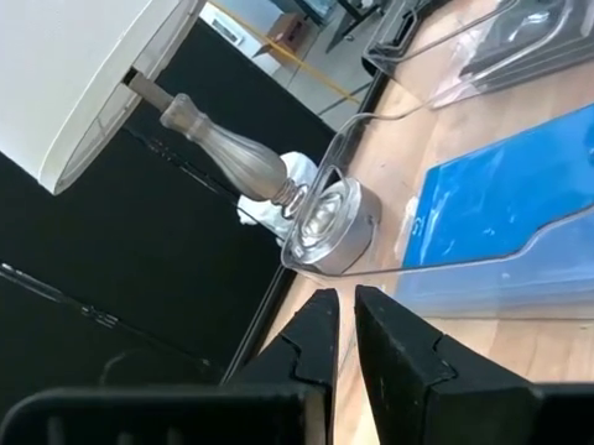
From the viewpoint of this photo, the spot at 212,351 is 2.0 meters away.
By my estimate, the spot at 410,148 is 0.5 meters from the camera.
The camera sees the spot at 188,53 at a depth of 1.9 meters.
The depth of the spot at 53,165 is 0.4 meters.
Measured from the camera, the farther of the spot at 457,367 and the spot at 238,252 is the spot at 238,252.
The z-distance from the camera to the spot at 233,266 is 2.1 meters.
The spot at 233,266 lies at a distance from the spot at 188,53 of about 1.1 meters.
